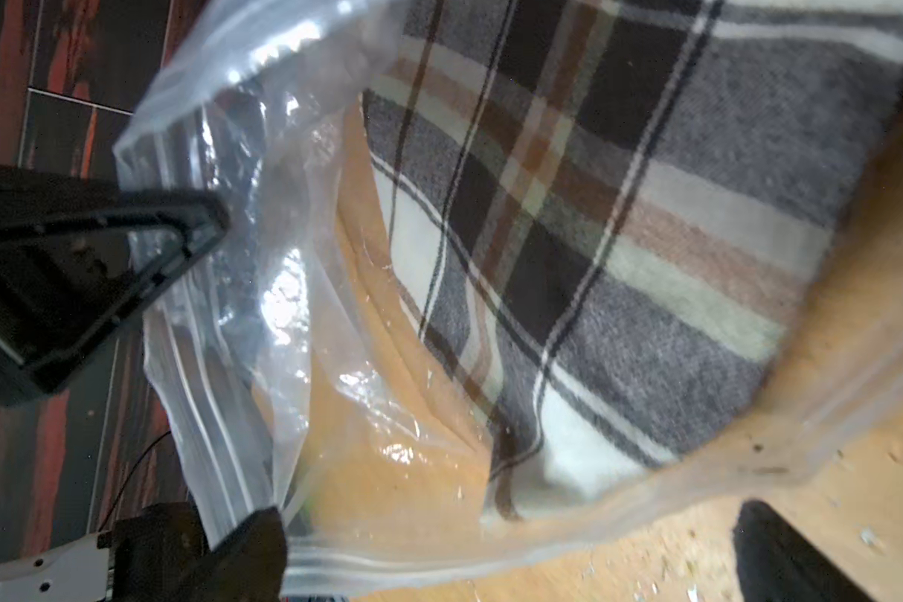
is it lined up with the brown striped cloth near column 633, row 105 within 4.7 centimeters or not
no
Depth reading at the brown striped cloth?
approximately 18.6 centimeters
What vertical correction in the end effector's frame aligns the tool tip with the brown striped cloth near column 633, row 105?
5.0 centimeters up
